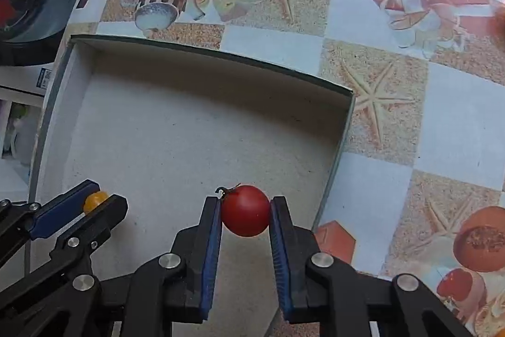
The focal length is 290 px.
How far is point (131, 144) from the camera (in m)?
0.194
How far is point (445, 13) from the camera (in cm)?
13.5
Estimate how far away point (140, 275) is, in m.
0.068
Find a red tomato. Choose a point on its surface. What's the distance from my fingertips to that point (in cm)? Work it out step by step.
Where the fingertips would meet: pixel (245, 213), depth ≈ 12.9 cm
Red tomato: pixel (244, 208), depth ≈ 11.2 cm
Forward = object depth - fingertip depth = 11.2 - 12.9 = -1.7 cm
Right of the fingertips ≈ -0.1 cm
Down from the fingertips ≈ -0.7 cm
Straight-line distance = √(forward² + right² + down²) = √((-1.7)² + (-0.1)² + (-0.7)²) = 1.8 cm
